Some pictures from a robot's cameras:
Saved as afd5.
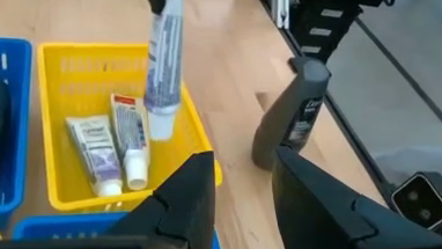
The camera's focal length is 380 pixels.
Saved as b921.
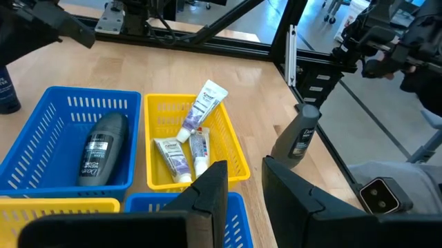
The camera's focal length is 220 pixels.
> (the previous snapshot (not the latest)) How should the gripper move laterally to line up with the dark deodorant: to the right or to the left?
right
